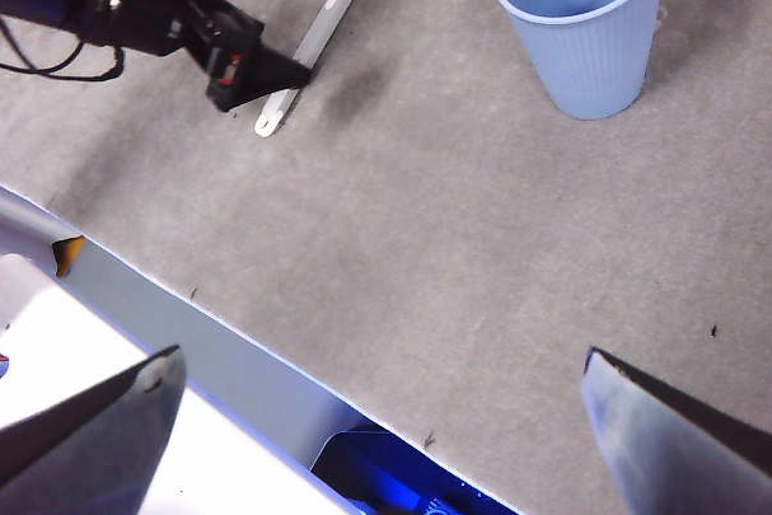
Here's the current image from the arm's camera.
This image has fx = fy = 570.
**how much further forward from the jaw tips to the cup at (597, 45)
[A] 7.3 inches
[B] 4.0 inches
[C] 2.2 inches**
A

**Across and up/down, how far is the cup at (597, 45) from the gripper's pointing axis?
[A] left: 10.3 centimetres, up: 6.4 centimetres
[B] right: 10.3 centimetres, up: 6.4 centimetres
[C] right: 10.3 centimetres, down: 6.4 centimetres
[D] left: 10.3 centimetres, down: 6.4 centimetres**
B

